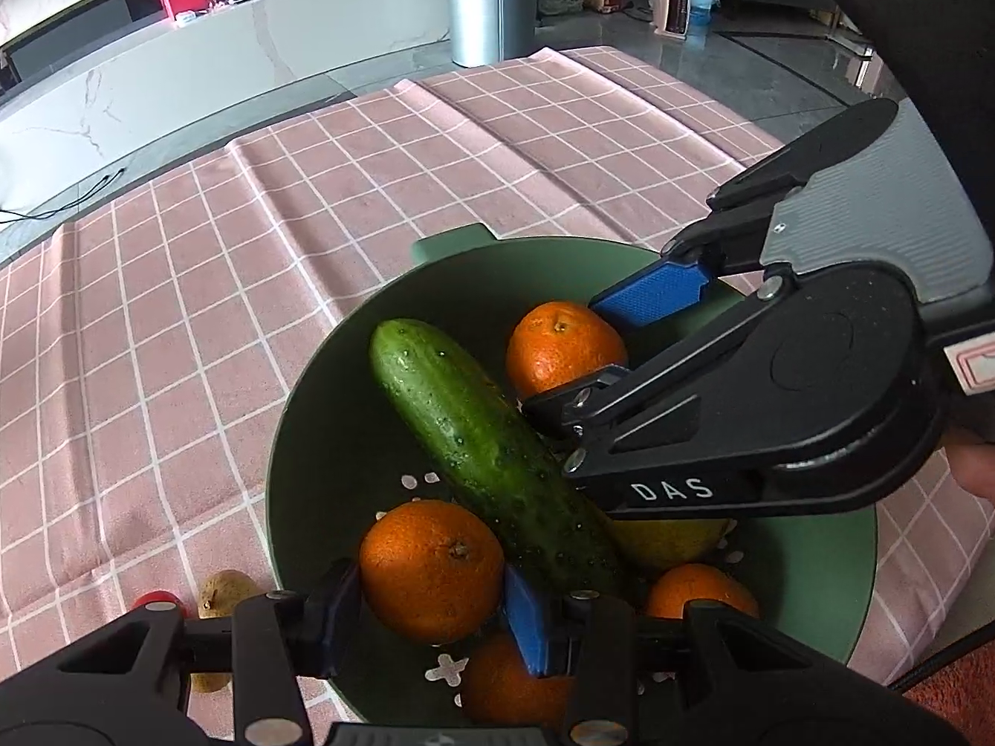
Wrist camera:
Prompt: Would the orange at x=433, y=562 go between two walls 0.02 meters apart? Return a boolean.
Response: false

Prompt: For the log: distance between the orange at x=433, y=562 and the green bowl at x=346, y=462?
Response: 0.065 meters

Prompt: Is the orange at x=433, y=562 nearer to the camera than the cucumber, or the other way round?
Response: the orange

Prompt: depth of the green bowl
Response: 0.189 meters

